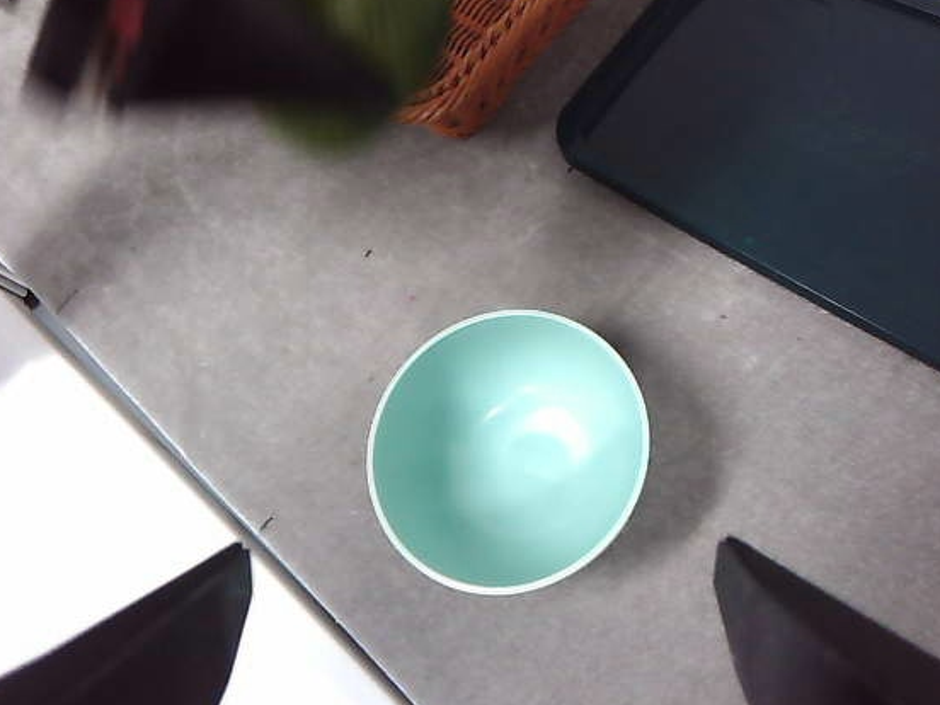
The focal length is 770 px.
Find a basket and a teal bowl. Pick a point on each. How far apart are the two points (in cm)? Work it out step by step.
Basket: at (498, 34), depth ~ 37.7 cm
Teal bowl: at (510, 443), depth ~ 36.6 cm
Offset across the image ~ 19.9 cm
Depth offset = 37.7 - 36.6 = 1.1 cm
Straight-line distance = sqrt(offset across the image**2 + depth offset**2) = sqrt(19.9**2 + 1.1**2) = 19.9 cm
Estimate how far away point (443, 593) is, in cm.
35.7
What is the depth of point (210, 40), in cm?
19.6
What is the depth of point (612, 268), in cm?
38.6
